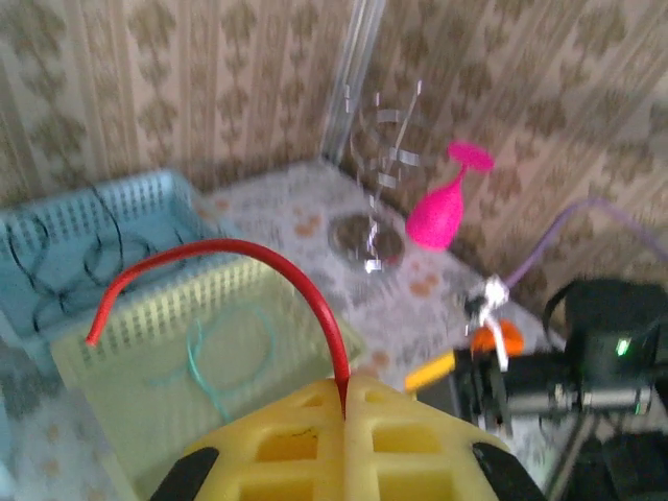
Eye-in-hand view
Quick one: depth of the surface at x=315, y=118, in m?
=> 0.913 m
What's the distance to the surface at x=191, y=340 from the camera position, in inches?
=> 21.4 in
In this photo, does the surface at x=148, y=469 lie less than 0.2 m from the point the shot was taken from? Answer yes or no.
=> no
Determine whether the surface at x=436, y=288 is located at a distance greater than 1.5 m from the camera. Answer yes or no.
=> no
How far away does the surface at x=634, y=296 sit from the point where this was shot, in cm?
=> 28.6 cm
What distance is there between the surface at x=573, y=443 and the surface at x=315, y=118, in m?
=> 0.770 m
